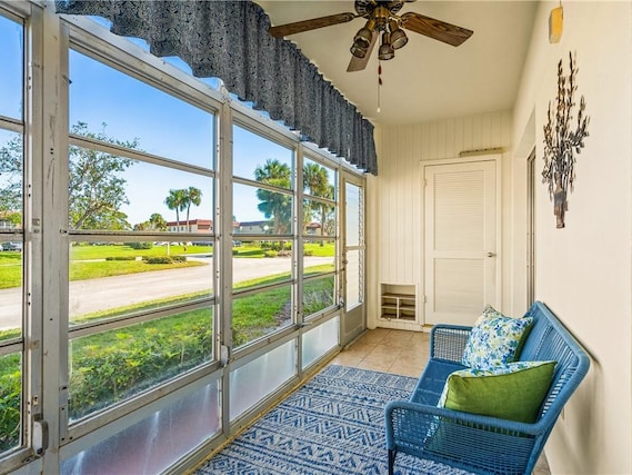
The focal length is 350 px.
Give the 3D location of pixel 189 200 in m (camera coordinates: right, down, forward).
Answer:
(-0.68, -0.20, 1.90)

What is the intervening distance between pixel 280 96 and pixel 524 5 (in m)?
1.62

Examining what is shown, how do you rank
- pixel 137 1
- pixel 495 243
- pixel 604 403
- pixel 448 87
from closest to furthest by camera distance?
pixel 604 403 < pixel 137 1 < pixel 448 87 < pixel 495 243

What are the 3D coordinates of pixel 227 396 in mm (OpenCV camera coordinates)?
(-541, 964, 2136)

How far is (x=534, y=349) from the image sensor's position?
5.64 ft

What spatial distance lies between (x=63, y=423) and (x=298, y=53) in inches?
102

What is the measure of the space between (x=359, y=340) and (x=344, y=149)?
7.32ft

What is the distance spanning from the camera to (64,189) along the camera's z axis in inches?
50.6

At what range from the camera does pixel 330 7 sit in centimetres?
223

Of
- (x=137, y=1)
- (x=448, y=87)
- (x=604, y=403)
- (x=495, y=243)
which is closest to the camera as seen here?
(x=604, y=403)

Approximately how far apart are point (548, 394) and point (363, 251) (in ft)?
10.8

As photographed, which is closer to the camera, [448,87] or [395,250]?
[448,87]

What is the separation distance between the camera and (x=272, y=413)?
2.48 m

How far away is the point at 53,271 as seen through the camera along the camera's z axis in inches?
49.2

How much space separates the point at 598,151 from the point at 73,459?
2187mm

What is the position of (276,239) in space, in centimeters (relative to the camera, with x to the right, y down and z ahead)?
(-31, 2, 271)

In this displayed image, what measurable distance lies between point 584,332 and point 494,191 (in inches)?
126

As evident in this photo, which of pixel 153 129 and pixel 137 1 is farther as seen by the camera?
pixel 153 129

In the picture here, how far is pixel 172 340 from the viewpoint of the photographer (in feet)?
5.96

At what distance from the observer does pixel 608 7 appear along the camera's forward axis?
1.05 meters

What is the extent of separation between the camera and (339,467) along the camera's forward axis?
192 cm

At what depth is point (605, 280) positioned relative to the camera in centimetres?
107

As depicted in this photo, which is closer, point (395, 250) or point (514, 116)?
point (514, 116)
